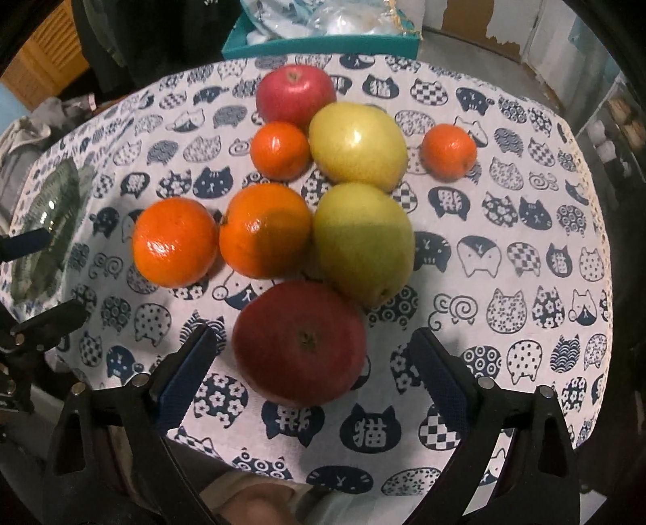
Query: Hauling the apple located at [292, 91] over to the large orange located at [176, 232], which side of the apple is the leading side, left or right?
Result: left
Query: If you packed items into a bag while scanning the picture left to right, would the pear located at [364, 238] go in after the large orange located at [176, 232]?
Result: yes
